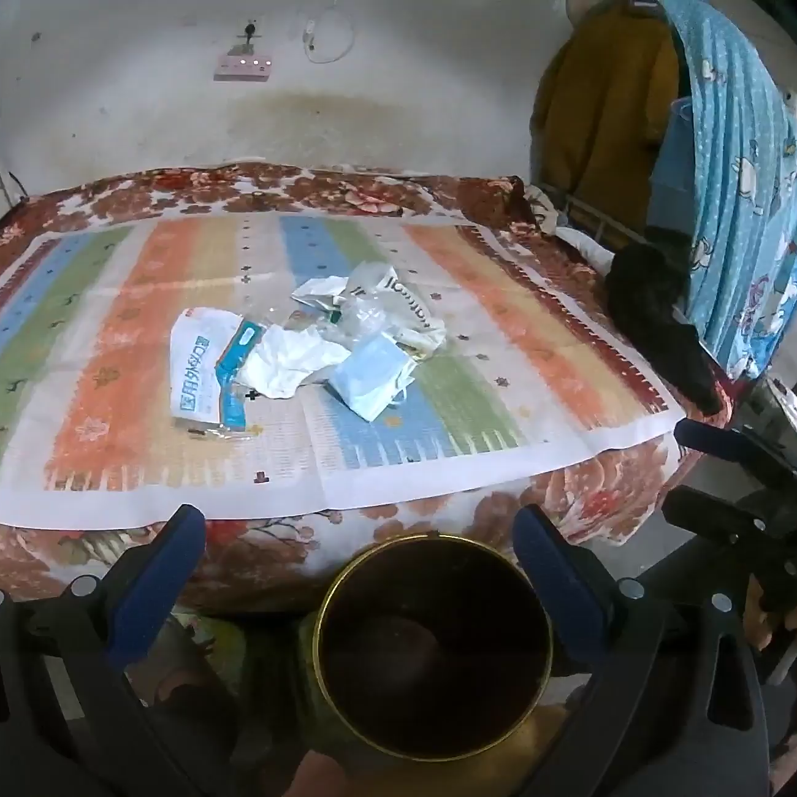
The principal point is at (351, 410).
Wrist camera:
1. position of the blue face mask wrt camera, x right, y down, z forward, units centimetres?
1.8, -3.5, 39.7
